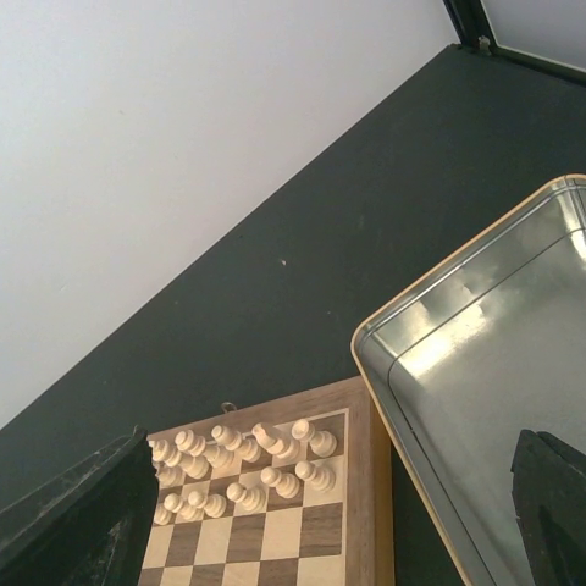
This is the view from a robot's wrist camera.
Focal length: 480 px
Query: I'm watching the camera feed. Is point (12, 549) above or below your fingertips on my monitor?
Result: below
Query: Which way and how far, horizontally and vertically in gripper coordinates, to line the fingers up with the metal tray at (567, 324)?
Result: 0.150 m to the right, 0.077 m down
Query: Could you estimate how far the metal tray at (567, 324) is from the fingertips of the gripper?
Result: 0.257 m
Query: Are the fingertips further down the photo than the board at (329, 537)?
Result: no
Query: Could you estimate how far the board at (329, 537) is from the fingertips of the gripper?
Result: 0.219 m
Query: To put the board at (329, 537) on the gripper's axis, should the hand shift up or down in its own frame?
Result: down
